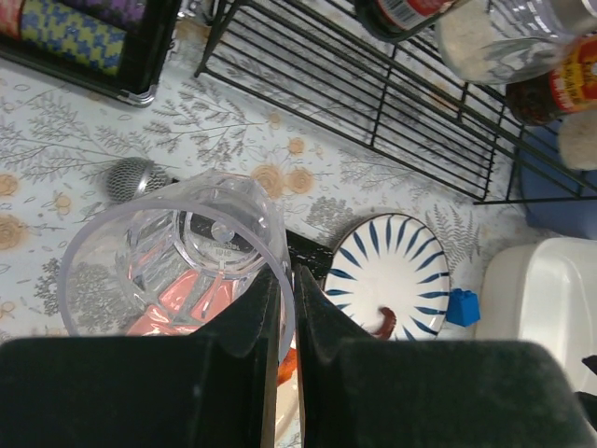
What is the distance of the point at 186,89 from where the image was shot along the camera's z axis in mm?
357

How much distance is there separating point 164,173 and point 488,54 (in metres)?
0.28

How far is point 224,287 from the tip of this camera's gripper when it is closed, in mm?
73

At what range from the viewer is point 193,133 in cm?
36.2

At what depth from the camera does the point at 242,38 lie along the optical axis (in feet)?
1.24

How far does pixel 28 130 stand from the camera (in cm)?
30.4

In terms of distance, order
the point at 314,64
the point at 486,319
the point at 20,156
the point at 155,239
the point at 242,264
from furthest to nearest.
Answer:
the point at 486,319
the point at 314,64
the point at 20,156
the point at 242,264
the point at 155,239

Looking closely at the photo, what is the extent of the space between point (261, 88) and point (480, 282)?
0.42m

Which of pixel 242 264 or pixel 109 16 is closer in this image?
pixel 242 264

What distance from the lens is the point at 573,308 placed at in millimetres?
634

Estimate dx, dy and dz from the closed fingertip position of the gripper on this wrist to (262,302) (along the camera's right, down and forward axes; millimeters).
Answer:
(-6, 3, -50)

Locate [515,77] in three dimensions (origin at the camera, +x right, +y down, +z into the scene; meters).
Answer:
(0.187, -0.124, 0.301)

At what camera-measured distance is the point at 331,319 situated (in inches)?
3.45

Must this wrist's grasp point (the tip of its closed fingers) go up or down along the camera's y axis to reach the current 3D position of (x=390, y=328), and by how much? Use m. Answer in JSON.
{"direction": "down", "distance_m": 0.108}

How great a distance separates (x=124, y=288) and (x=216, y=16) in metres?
0.30

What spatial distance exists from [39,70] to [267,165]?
215 mm

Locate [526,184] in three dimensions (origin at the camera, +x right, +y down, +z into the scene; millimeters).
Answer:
(360, -66, 553)

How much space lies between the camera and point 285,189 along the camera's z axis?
40.7 centimetres

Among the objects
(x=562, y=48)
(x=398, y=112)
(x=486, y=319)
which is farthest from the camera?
(x=486, y=319)

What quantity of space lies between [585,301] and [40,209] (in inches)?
31.58

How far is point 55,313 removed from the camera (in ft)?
1.04

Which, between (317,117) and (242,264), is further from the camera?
(317,117)

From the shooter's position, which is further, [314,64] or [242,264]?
[314,64]

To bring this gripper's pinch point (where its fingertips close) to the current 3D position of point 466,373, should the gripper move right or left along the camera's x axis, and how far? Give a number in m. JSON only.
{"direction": "right", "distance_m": 0.017}

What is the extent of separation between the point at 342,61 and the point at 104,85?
0.870ft

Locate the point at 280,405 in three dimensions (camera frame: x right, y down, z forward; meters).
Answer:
(-0.012, 0.198, 0.406)

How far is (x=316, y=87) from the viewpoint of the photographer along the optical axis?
41.8 cm
